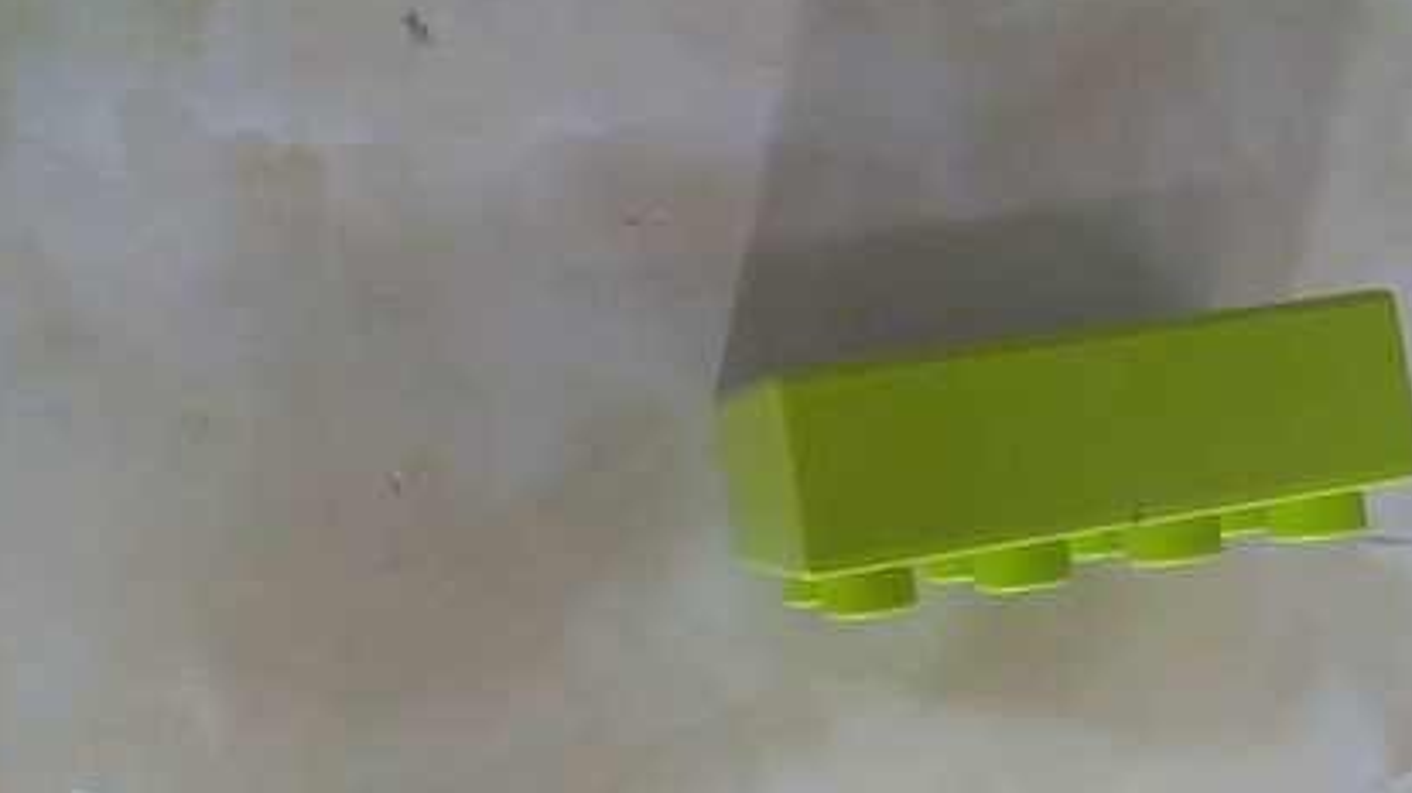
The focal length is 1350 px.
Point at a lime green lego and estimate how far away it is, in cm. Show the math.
Location: (996, 466)
Opposite edges: (735, 511), (1409, 401)
Size in pixels = √((1409 - 735)² + (511 - 401)²) = 683 px
Physical size ≈ 6.7 cm
Distance = focal length × physical size / size in pixels = 1350 × 6.7 / 683 = 13.2 cm
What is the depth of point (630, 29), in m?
0.157
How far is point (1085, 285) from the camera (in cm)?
16.1
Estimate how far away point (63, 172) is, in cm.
14.7
